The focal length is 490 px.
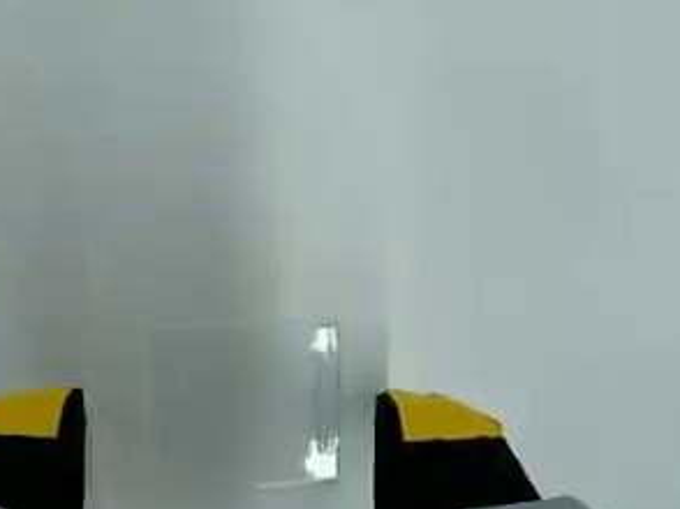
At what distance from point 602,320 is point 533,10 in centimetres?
11.0

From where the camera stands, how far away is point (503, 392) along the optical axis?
144 mm

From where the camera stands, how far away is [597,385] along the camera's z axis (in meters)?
0.153

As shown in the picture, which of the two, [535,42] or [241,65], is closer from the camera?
[241,65]

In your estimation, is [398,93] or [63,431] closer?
[63,431]

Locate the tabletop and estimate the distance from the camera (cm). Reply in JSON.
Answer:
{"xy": [186, 144], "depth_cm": 12.6}

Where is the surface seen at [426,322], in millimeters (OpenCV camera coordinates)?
(25, 20, 139)

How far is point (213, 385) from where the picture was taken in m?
0.126

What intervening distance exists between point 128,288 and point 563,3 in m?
0.179

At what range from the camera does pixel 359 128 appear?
5.35 inches

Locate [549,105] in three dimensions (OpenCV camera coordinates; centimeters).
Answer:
(7.3, -4.7, 15.1)

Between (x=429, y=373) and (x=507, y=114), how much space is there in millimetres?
82

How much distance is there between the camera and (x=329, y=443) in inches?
5.22

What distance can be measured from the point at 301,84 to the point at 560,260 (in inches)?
3.91

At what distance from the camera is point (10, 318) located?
0.374ft

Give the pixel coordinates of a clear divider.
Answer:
(322, 410)

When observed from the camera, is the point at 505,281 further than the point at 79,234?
Yes

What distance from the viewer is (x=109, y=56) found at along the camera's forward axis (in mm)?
121

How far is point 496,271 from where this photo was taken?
0.472 ft
